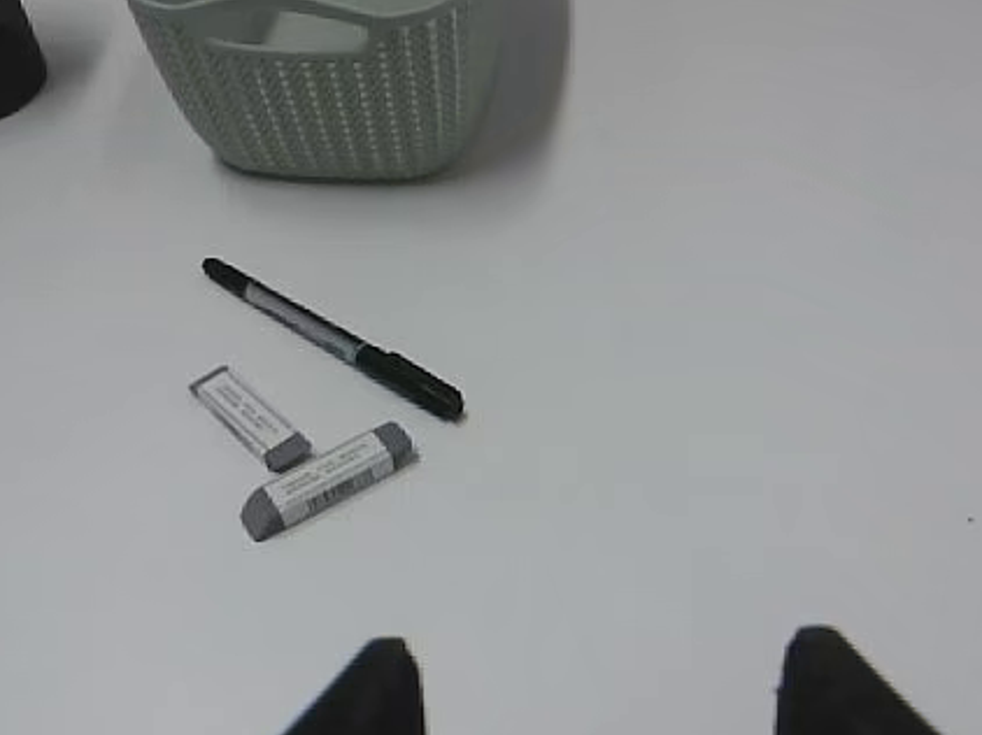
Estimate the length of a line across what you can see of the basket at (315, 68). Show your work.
Physical size ~ 13.9 cm
Edge pixels: (161, 73), (494, 73)
Size in pixels = 494 - 161 = 333 px
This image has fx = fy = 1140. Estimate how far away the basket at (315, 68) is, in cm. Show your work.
Distance from the camera = focal length * physical size / size in pixels = 1140 * 13.9 / 333 = 47.6 cm
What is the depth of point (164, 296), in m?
0.480
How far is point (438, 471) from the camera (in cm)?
42.5
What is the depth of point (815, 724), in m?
0.102
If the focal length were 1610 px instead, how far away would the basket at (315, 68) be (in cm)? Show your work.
Distance from the camera = focal length * physical size / size in pixels = 1610 * 13.9 / 333 = 67.2 cm
